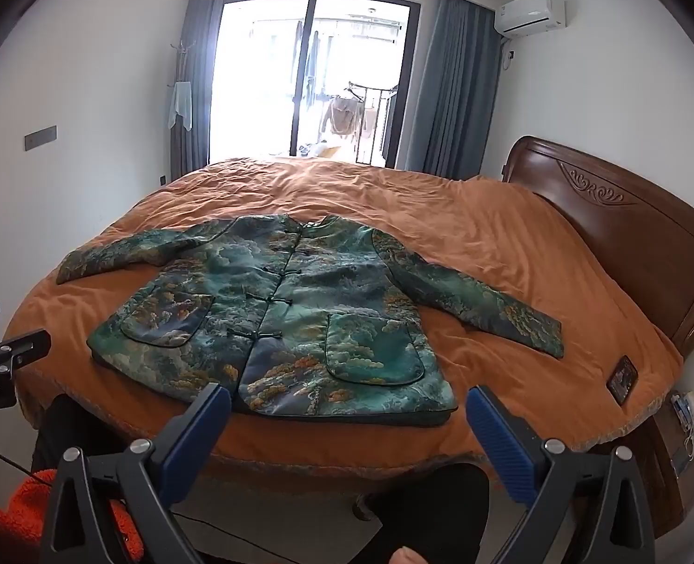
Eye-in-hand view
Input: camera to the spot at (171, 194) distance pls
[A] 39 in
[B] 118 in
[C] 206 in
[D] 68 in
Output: [A] 39 in
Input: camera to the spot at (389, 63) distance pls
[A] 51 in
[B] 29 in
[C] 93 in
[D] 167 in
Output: [C] 93 in
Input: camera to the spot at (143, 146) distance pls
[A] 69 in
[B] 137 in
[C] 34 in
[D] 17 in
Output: [A] 69 in
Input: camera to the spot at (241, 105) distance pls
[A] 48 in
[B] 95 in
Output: [B] 95 in
